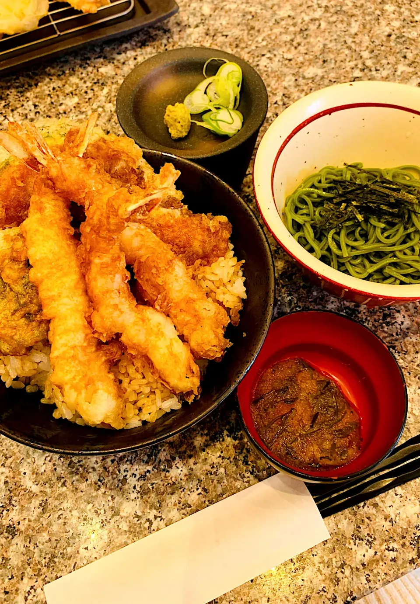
- What's the camera's distance to pixel (22, 199)?
- 0.324 metres
- Who is nearer to the camera, the small black dish at (174, 88) or the red and black bowl at (350, 376)?
- The red and black bowl
- How far away does the sliced green onion at (218, 99) sit from the point where this was shot?
- 0.408 metres
- What depth does the camera see pixel (387, 475) at?
- 0.327 metres
- Range to pixel (250, 495)?
- 0.318 metres
- What's the camera depth reading for pixel (364, 167)?
- 0.404 metres
- Using depth, how far is the red and black bowl at (350, 376) from pixel (387, 475)?
- 0.061 metres
- Measure how far the small black dish at (174, 88) and the sliced green onion at (218, 99) are from each other.
- 0.039 metres
